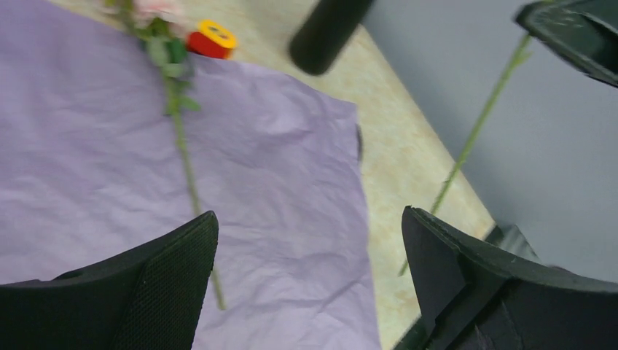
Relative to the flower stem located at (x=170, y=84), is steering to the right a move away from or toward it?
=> away from
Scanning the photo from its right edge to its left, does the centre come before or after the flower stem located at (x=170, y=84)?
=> before
